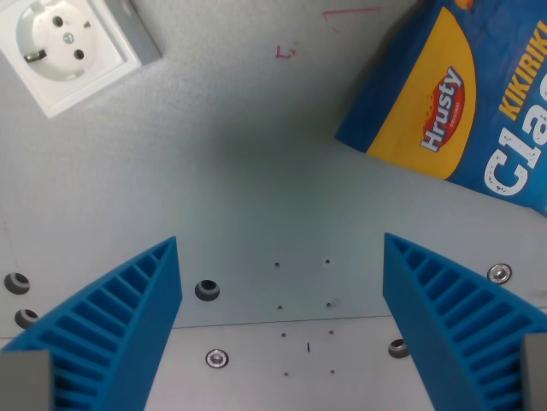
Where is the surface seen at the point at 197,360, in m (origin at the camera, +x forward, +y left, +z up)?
(0.399, 0.060, -0.115)

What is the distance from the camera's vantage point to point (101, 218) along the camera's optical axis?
1.170 ft

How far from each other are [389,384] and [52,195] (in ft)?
0.944

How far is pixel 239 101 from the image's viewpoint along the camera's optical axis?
32.6 cm

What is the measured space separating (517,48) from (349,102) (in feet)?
0.318

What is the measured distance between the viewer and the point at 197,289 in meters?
0.377

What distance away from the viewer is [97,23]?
0.261 metres

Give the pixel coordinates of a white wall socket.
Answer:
(64, 47)

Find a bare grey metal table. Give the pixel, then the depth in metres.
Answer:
[256, 171], 0.344 metres

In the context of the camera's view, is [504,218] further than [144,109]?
Yes

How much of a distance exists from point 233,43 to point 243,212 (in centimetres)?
11.1

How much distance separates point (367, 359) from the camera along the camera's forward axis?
1.315 ft

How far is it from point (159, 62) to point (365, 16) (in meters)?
0.126

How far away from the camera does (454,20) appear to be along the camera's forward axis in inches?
10.98

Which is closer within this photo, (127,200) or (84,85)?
(84,85)

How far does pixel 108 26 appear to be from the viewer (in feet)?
0.872

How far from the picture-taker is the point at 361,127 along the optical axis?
11.68 inches

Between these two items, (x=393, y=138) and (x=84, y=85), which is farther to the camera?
(x=393, y=138)

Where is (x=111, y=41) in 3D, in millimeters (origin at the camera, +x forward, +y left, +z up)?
(266, 84, 86)
